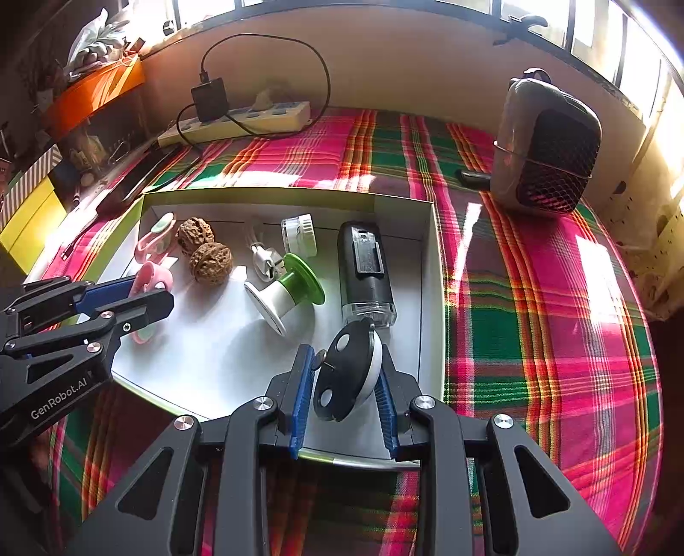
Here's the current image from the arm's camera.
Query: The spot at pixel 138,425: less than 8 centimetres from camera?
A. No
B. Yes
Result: A
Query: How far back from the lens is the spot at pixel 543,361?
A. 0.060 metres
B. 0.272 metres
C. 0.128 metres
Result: C
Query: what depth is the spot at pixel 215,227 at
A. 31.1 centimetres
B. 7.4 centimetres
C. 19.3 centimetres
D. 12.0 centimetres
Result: C
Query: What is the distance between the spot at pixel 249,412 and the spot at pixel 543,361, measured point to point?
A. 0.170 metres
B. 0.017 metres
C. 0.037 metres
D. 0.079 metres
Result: A
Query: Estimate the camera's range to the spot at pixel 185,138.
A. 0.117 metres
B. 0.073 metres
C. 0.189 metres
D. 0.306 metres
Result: D
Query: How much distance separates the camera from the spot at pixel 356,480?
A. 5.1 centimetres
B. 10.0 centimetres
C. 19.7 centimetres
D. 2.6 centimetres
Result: B
